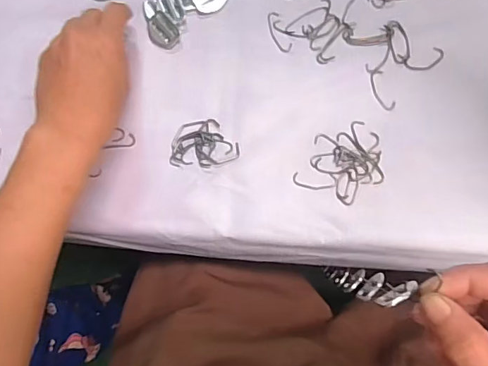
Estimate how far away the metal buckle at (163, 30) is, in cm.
41.1
